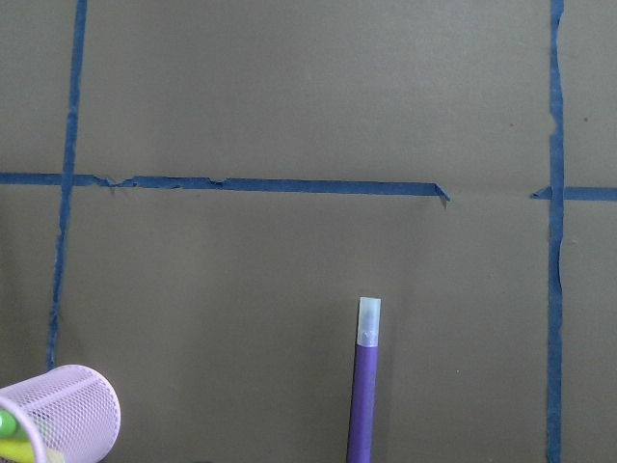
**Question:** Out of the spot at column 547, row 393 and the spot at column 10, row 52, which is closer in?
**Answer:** The spot at column 547, row 393

